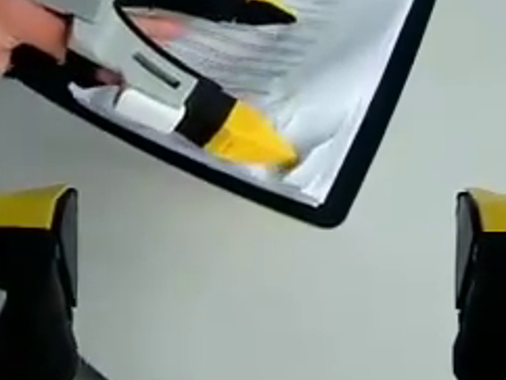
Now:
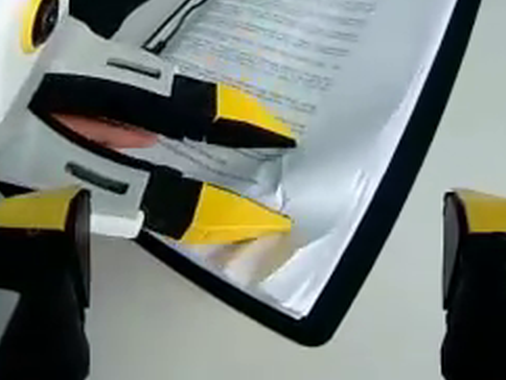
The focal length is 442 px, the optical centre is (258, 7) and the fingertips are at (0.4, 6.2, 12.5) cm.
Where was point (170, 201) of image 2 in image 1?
[209, 102]
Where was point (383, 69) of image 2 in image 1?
[367, 15]
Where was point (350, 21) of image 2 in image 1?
out of view
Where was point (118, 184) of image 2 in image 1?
[172, 80]
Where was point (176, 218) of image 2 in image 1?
[211, 122]
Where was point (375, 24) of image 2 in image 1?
out of view
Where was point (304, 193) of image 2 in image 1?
[309, 104]
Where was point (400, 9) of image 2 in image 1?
out of view
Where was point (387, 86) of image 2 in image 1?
[371, 26]
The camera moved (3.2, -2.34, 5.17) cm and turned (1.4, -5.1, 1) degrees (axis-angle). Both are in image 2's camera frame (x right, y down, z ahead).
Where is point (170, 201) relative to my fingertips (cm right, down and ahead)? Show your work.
Match in image 1: (209, 102)
Lens distortion: too large to triangulate
Estimated depth ≈ 16.2 cm
Right of the camera ≈ -3.5 cm
Down from the camera ≈ 7.8 cm
From the fingertips = (right, down, depth) - fingertips = (-3.5, 7.8, 16.2) - (0.4, 6.2, 12.5) = (-3.9, 1.6, 3.7) cm
Between the fingers? no
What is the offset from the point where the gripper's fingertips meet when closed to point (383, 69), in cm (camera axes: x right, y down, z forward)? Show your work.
Match in image 1: (367, 15)
Lens distortion: small
Without the rotation = (367, 15) rotated by (-1.4, 5.1, -1) degrees = (410, 24)
Disparity in y = 24 - 69 = -45 px
Pixels from centre = 24 - 7 = 17 px
Depth = (focal length × move down - pixels from centre × move ahead) / disparity = (442 × (-2.34) - 17 × 5.17) / (-45) = (-1034.28 - 87.89) / (-45) = -1122.17 / (-45) = 24.9 cm
Right of the camera ≈ 7.3 cm
Down from the camera ≈ 3.7 cm
From the fingertips = (right, down, depth) - fingertips = (7.3, 3.7, 24.9) - (0.4, 6.2, 12.5) = (6.9, -2.5, 12.4) cm
Between the fingers? no
